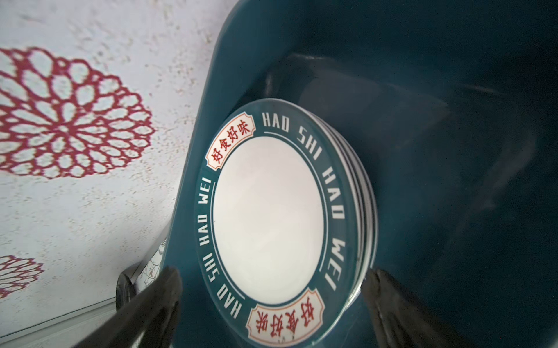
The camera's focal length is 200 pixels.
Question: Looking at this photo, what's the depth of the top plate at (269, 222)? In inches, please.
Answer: 6.6

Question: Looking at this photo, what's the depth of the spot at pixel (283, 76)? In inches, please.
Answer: 8.3

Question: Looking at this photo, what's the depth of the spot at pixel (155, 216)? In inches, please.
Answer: 16.9

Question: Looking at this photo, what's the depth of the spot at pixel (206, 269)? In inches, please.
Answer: 7.9

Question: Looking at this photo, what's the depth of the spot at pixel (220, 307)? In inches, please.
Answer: 7.0

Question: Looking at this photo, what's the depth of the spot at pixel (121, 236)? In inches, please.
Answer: 16.9

